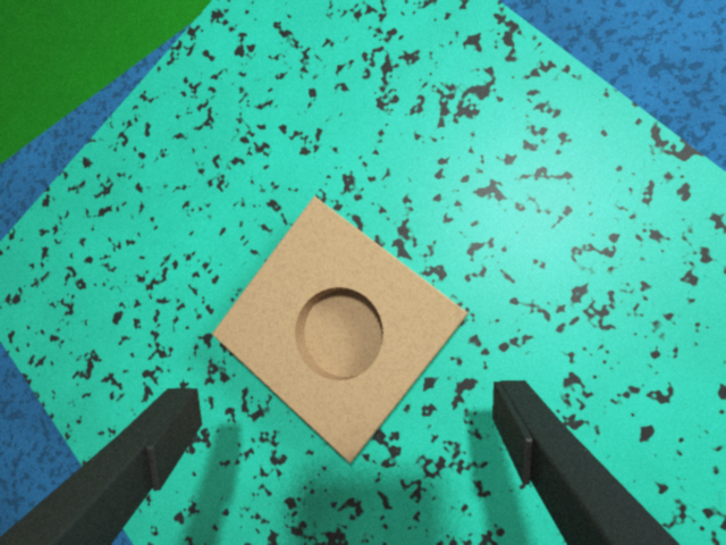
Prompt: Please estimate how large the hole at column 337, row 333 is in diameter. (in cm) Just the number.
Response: 3.6

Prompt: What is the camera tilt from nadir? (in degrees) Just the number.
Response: 15

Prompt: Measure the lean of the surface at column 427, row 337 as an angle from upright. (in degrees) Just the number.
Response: 90

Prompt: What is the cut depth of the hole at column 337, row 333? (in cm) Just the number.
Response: 1.1

